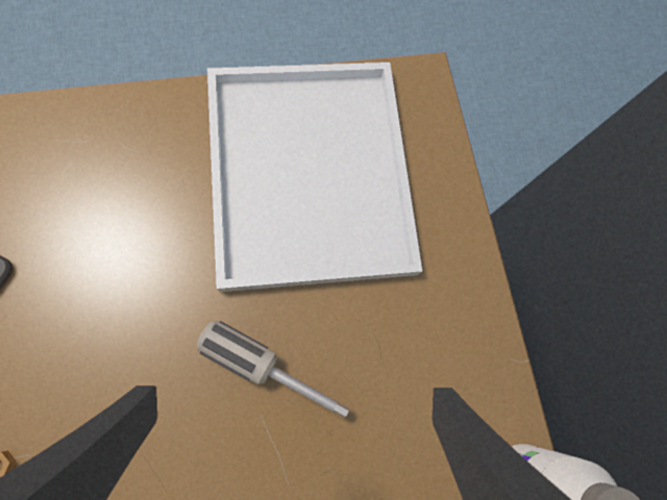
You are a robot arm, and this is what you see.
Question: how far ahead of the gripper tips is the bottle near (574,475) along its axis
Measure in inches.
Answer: 3.8 in

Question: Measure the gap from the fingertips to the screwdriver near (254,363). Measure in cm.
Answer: 17.0 cm

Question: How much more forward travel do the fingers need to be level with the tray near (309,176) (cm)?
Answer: 24.0 cm

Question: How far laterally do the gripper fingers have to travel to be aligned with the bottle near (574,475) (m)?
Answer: Right: 0.154 m

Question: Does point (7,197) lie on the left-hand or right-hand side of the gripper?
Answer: Left

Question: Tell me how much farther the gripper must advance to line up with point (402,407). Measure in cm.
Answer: 17.8 cm

